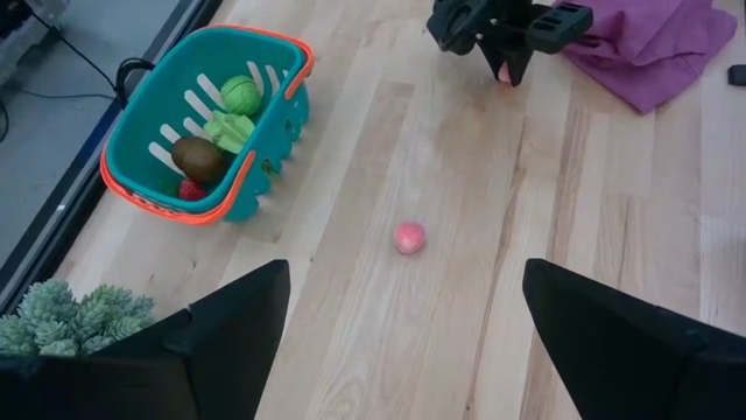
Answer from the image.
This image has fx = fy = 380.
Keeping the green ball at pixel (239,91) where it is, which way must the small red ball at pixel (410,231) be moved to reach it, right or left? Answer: left
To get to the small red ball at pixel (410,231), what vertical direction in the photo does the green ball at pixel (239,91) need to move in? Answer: down
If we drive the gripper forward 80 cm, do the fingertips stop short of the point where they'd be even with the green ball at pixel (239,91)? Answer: no
